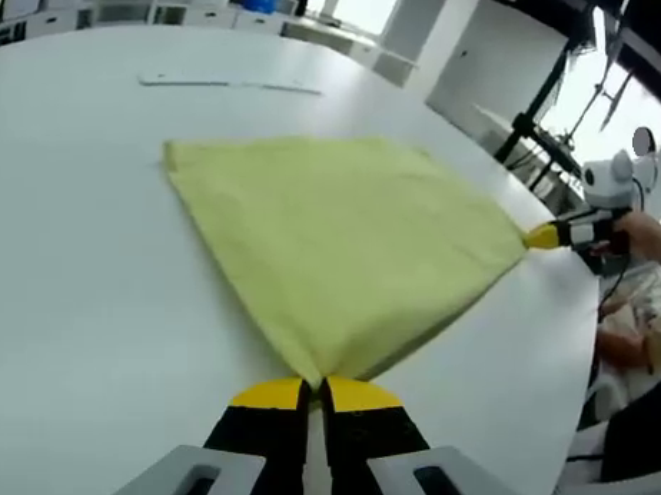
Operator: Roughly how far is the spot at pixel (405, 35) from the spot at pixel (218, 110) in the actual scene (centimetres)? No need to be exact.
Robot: Around 424 centimetres.
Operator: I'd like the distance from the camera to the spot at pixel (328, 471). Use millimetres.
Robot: Somewhere near 106 millimetres.
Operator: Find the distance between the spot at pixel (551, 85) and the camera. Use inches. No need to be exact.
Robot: Estimated at 25 inches.
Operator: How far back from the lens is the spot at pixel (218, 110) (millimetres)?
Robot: Maybe 300 millimetres.
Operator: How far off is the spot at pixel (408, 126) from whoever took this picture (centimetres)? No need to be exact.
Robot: About 51 centimetres from the camera.
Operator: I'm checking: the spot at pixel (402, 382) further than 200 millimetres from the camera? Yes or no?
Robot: No
